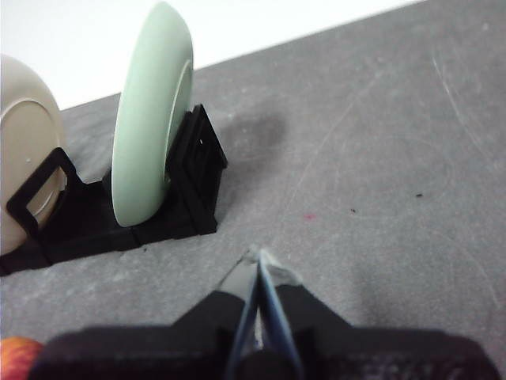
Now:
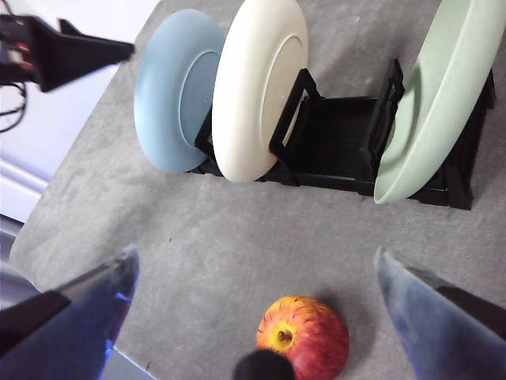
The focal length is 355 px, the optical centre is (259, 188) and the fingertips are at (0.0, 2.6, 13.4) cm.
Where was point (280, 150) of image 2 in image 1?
[24, 217]
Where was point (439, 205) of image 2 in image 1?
[190, 236]
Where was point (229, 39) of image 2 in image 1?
out of view
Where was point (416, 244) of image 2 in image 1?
[172, 273]
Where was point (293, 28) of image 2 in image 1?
[33, 93]
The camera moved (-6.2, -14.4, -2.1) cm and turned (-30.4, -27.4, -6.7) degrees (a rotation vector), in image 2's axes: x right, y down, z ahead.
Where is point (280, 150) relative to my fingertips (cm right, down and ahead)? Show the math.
Match in image 1: (24, 217)
Lens distortion: small
Without the rotation = (24, 217) rotated by (30.4, 27.4, 6.7) degrees = (220, 9)
Shift in y = 9 − 150 = -141 px
Pixels from centre = 9 − 188 = -179 px
Depth = (focal length × move down − pixels from centre × move ahead) ÷ shift = (355 × (-14.4) − (-179) × (-2.1)) ÷ (-141) = (-5112 − 375.9) ÷ (-141) = -5487.9 ÷ (-141) = 38.9 cm
Right of the camera = (x − centre x) × depth ÷ focal length = (280 − 259) × 38.9 ÷ 355 = 2.3 cm
Down from the camera = (y − centre y) × depth ÷ focal length = (150 − 188) × 38.9 ÷ 355 = -4.2 cm
Offset = (right, down, depth) − fingertips = (2.3, -4.2, 38.9) − (0.0, 2.6, 13.4) = (2.3, -6.8, 25.5) cm
Between the fingers? no
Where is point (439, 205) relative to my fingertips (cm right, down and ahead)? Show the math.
Match in image 1: (190, 236)
Lens distortion: small
Without the rotation = (190, 236) rotated by (30.4, 27.4, 6.7) degrees = (376, 36)
Shift in y = 36 − 205 = -169 px
Pixels from centre = 36 − 188 = -152 px
Depth = (focal length × move down − pixels from centre × move ahead) ÷ shift = (355 × (-14.4) − (-152) × (-2.1)) ÷ (-169) = (-5112 − 319.2) ÷ (-169) = -5431.2 ÷ (-169) = 32.1 cm
Right of the camera ≈ 16.1 cm
Down from the camera ≈ 1.5 cm
Offset = (right, down, depth) − fingertips = (16.1, 1.5, 32.1) − (0.0, 2.6, 13.4) = (16.1, -1.1, 18.7) cm
Between the fingers? no
